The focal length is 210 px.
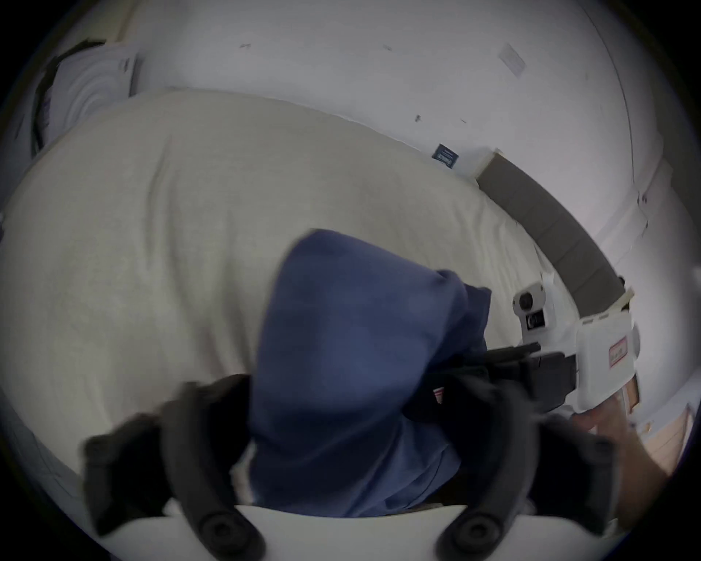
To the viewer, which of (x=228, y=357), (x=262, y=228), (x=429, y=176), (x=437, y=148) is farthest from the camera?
(x=437, y=148)

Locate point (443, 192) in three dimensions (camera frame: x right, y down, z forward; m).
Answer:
(0.250, -0.242, 0.495)

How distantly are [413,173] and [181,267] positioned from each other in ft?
1.741

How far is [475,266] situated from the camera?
312 millimetres

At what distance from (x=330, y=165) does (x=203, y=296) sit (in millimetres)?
269

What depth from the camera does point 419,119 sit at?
893 mm

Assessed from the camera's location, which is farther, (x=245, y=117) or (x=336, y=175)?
(x=245, y=117)

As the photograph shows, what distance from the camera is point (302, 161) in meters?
0.265

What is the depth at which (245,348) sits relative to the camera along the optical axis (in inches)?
4.35

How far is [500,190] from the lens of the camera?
962mm

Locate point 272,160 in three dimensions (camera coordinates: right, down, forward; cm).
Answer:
(-10.5, -16.3, 23.6)

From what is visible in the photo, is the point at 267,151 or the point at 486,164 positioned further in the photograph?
the point at 486,164

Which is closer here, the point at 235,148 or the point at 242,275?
the point at 242,275

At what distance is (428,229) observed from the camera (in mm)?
303

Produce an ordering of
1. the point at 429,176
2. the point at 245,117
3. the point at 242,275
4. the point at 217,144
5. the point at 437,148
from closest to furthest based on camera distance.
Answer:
the point at 242,275 < the point at 217,144 < the point at 245,117 < the point at 429,176 < the point at 437,148

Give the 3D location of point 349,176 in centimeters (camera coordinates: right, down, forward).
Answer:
(-0.3, -15.9, 29.1)

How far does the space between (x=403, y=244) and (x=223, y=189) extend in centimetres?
21.1

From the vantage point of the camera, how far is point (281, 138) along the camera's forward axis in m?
0.290

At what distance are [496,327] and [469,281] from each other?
0.077 m

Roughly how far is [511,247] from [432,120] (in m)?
0.888

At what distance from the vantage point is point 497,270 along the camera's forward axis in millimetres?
363

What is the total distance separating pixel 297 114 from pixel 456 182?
0.645 meters

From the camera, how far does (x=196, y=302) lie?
10.9 cm
